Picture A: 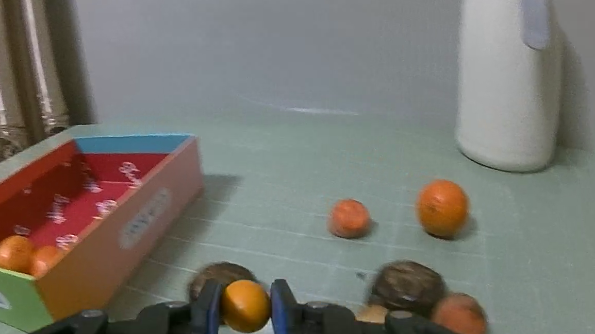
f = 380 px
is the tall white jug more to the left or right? right
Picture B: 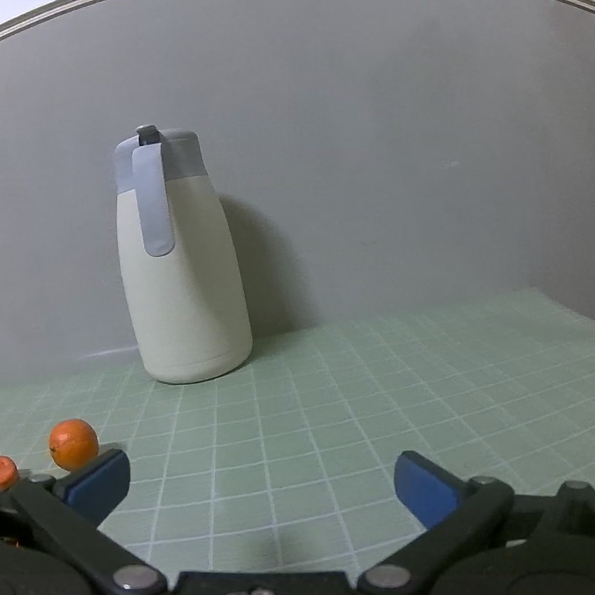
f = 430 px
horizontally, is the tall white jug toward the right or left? left
